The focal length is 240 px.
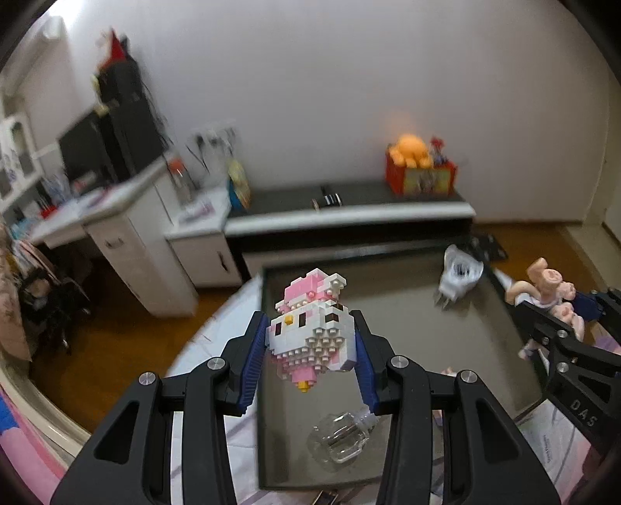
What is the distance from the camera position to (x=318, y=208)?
1009 mm

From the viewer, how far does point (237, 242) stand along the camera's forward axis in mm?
1044

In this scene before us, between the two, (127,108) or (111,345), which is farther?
(111,345)

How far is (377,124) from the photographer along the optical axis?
1008 millimetres

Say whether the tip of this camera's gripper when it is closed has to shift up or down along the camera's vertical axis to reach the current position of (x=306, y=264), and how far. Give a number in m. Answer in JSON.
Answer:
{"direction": "up", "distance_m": 0.025}

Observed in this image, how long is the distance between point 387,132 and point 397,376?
4.036 feet

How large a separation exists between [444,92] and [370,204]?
0.756 m

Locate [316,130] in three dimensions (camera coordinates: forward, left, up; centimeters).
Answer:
(104.2, -5.4, 60.2)

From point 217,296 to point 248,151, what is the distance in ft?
2.592

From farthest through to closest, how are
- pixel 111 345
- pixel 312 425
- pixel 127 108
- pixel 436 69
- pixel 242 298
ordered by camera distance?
pixel 111 345 > pixel 436 69 > pixel 127 108 > pixel 242 298 > pixel 312 425

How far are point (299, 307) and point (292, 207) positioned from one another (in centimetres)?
97.7

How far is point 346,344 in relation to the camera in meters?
0.089

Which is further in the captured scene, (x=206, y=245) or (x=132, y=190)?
(x=206, y=245)

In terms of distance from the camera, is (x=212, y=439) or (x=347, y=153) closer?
(x=212, y=439)

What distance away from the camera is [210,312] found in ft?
3.878

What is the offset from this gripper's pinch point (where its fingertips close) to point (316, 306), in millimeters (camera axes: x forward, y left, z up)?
(-33, -5, 14)

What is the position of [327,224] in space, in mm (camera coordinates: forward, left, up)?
(956, -91, 125)

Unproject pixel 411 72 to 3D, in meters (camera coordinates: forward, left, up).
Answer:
(0.806, -0.508, 0.877)

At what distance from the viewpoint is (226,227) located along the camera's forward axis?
1003 mm

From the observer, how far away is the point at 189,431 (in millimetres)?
44

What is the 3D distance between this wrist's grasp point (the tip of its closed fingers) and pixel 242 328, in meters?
0.176

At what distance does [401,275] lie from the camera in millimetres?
289

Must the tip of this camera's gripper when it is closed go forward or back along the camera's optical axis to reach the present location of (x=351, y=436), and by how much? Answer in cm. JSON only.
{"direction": "forward", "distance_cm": 2.8}

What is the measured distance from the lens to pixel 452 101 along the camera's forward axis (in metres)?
0.874

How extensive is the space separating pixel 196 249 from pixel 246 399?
3.547ft

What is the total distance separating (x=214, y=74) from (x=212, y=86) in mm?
64

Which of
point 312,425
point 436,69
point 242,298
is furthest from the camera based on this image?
point 436,69
